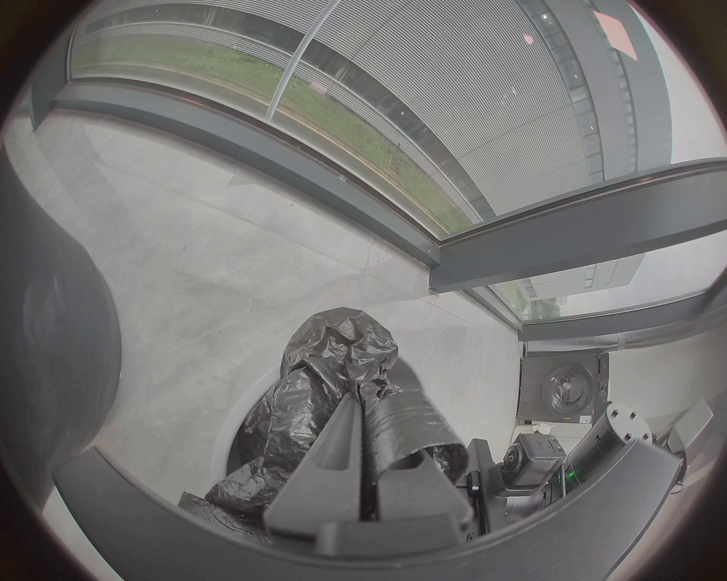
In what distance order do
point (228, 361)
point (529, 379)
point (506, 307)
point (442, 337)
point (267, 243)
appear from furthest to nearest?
1. point (529, 379)
2. point (506, 307)
3. point (442, 337)
4. point (267, 243)
5. point (228, 361)

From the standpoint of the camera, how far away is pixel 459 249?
58.0 centimetres

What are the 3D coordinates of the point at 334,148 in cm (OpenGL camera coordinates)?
(-6.5, 32.0, -37.5)

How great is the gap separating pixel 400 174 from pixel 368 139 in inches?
4.61

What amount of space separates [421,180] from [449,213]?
5.80 inches

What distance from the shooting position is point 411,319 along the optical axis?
1.853 ft

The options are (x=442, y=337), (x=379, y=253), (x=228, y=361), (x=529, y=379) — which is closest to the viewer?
(x=228, y=361)

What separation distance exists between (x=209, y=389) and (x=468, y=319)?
2.953 ft

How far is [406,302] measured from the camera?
55.7 cm

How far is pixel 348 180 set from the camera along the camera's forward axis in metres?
0.43

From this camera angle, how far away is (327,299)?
41.0 cm

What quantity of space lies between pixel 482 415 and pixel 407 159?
3.895 feet

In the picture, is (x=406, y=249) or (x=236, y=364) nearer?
(x=236, y=364)

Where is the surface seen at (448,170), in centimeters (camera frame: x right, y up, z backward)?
(19.6, 28.5, -39.3)

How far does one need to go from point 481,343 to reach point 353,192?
0.90 m

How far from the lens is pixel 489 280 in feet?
1.66

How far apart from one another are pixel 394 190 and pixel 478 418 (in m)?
1.09

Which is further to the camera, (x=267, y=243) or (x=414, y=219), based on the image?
(x=414, y=219)

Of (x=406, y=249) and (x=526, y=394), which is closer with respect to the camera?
(x=406, y=249)

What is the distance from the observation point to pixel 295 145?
35.2 centimetres

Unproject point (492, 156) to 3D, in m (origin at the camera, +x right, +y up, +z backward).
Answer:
(0.279, 0.297, -0.329)

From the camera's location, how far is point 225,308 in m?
0.29

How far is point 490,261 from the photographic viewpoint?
0.49m
